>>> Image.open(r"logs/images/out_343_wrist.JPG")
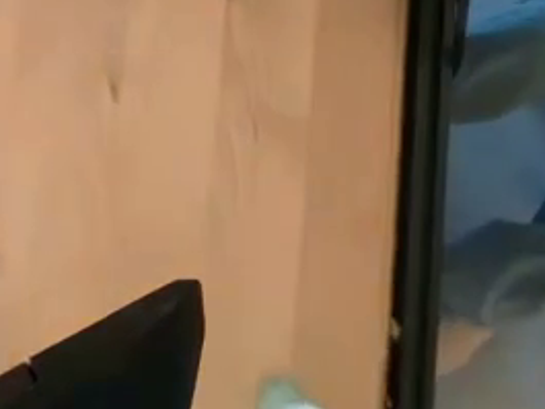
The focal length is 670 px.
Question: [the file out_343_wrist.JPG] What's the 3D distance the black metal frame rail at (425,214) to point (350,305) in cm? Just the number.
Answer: 6.3

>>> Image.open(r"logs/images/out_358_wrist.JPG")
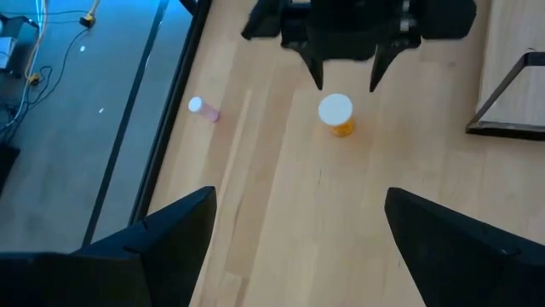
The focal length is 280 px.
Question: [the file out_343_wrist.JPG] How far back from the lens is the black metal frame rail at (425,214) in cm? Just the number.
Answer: 35.5

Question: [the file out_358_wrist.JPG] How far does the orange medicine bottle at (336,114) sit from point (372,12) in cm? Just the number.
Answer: 18.0

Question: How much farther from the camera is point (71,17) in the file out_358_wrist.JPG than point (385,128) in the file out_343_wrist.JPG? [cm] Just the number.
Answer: 206.7

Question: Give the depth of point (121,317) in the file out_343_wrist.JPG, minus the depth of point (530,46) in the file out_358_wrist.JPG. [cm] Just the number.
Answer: -23.3

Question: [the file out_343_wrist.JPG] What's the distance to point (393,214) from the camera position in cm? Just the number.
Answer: 35.6

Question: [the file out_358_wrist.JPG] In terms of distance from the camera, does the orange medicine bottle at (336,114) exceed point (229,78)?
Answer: no

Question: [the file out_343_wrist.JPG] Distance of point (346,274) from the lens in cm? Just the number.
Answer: 34.9

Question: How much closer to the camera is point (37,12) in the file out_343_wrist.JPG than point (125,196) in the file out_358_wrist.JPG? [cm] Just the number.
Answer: 134.2

